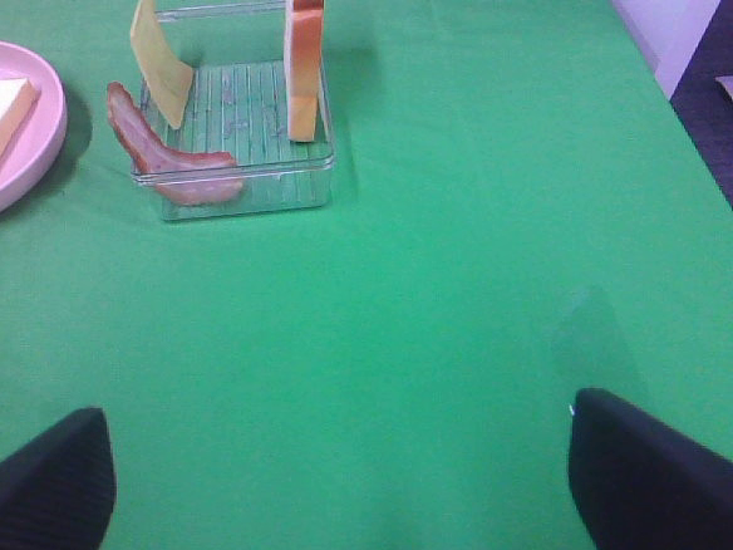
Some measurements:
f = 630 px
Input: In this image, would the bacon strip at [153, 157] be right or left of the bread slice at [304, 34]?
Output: left
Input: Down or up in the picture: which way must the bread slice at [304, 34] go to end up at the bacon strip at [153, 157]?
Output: down
